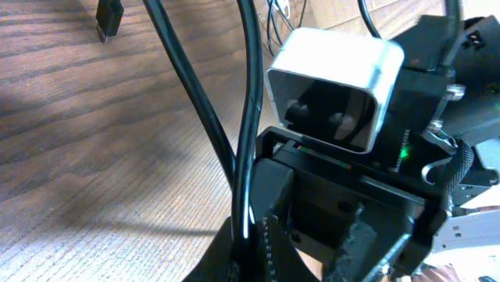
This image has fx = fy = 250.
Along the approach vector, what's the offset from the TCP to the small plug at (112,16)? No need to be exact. Approx. 11 centimeters
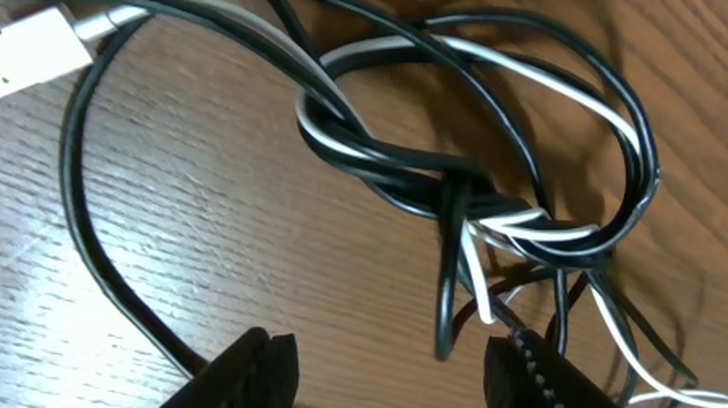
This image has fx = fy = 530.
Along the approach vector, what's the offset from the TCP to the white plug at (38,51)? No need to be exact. Approx. 6 centimeters
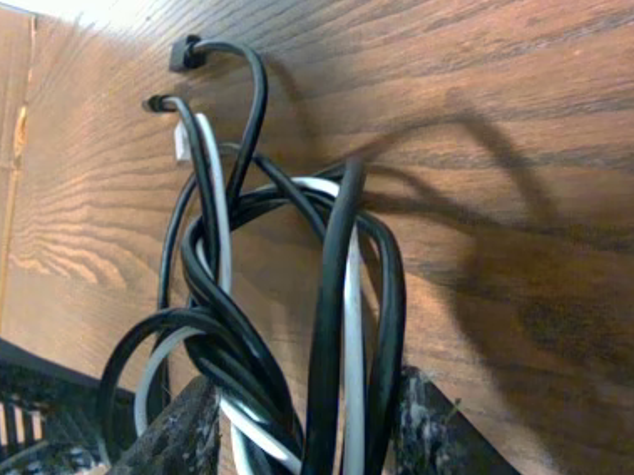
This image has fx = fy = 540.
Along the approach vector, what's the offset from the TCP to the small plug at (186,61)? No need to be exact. Approx. 19 centimeters
